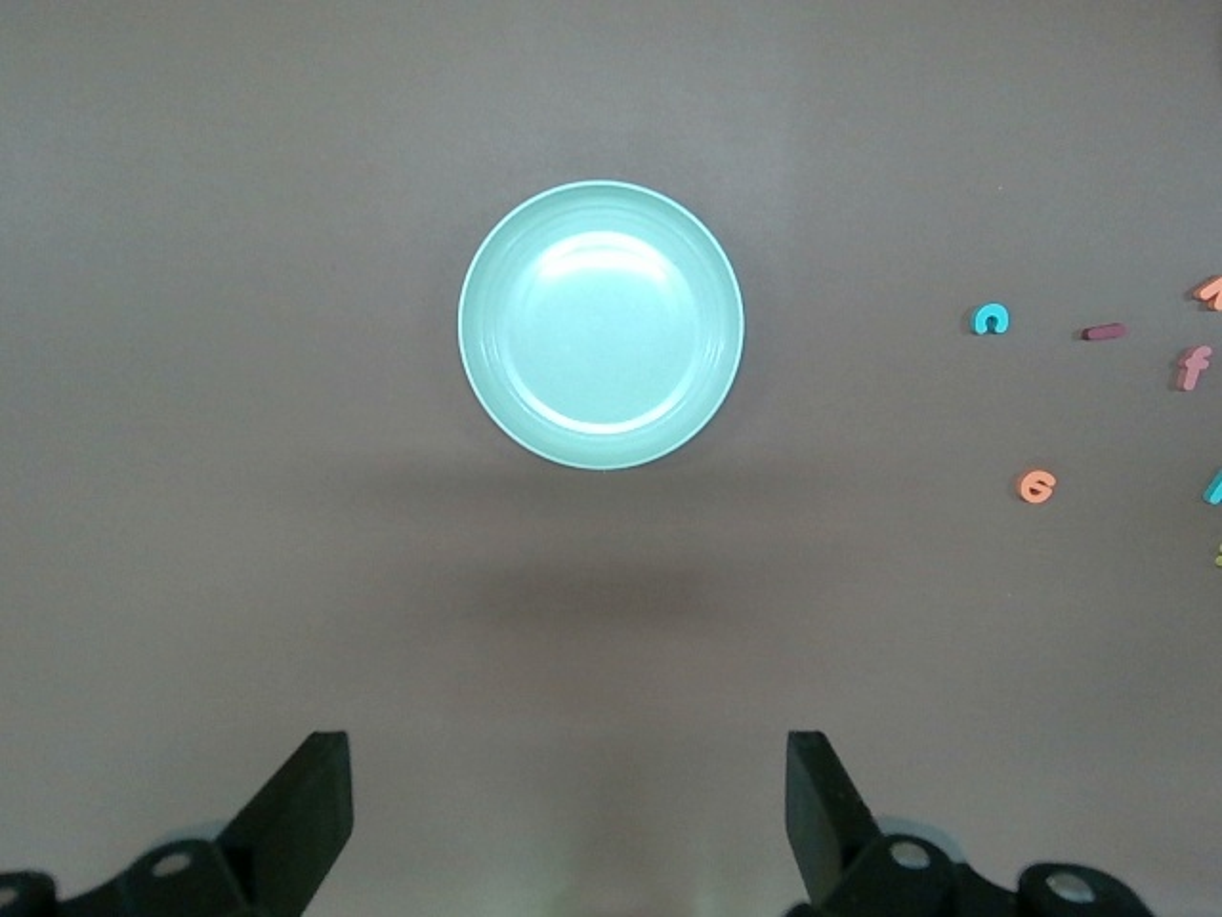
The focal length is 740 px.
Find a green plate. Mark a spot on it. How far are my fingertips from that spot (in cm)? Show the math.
Where the fingertips would meet: at (570, 746), depth ~ 16.4 cm
Green plate: at (600, 325), depth ~ 53.2 cm
Forward = object depth - fingertip depth = 53.2 - 16.4 = 36.8 cm
Right of the fingertips ~ -0.2 cm
Down from the fingertips ~ -16.3 cm
Straight-line distance = sqrt(forward**2 + right**2 + down**2) = sqrt(36.8**2 + (-0.2)**2 + (-16.3)**2) = 40.2 cm
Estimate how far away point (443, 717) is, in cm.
60.0
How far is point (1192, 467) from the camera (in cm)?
56.6
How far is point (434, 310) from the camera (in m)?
0.533
